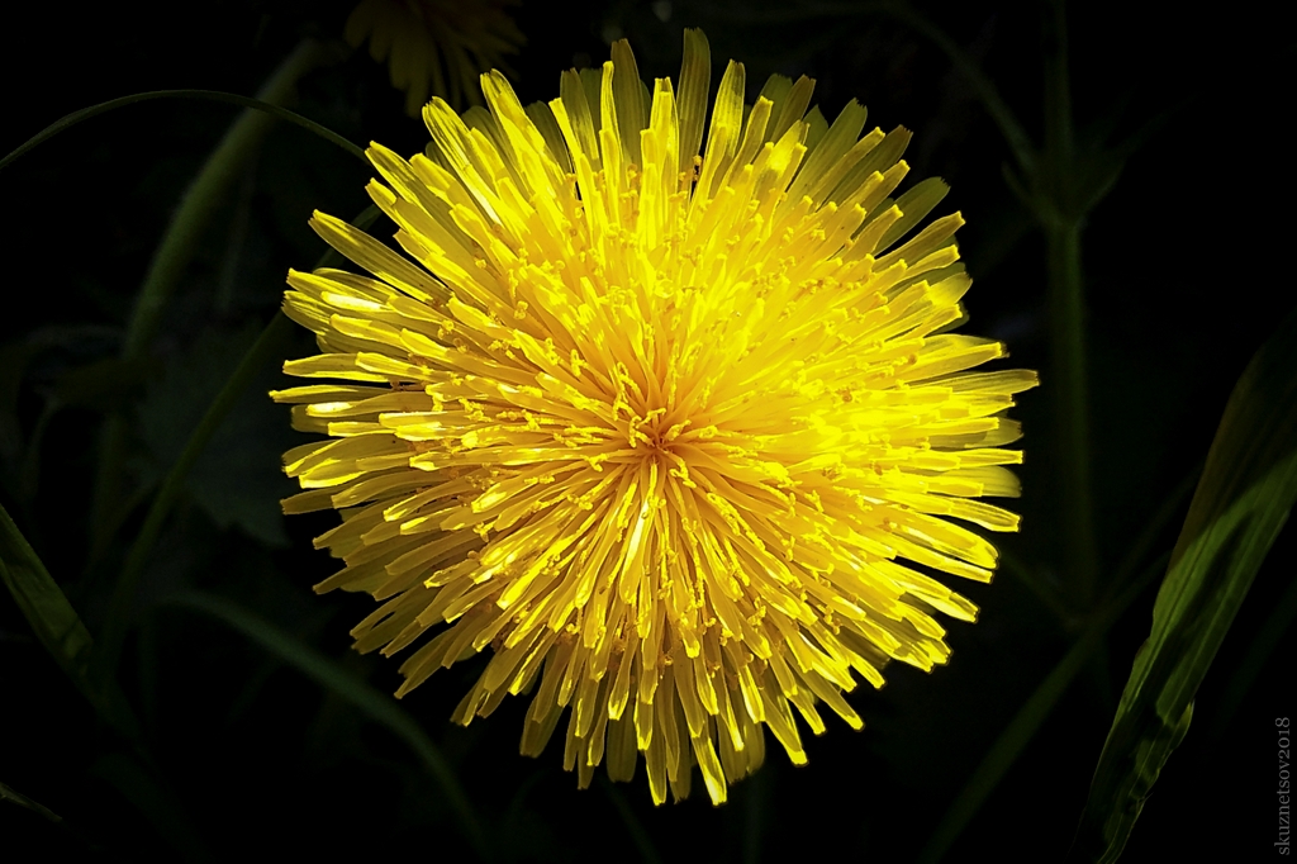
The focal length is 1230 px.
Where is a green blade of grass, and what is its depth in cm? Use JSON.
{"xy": [186, 241], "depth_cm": 8.3}
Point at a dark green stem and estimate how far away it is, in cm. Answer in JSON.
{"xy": [1073, 407], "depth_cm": 8.5}
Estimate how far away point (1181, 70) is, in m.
0.092
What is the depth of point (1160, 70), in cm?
9.3
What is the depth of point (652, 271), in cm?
6.4
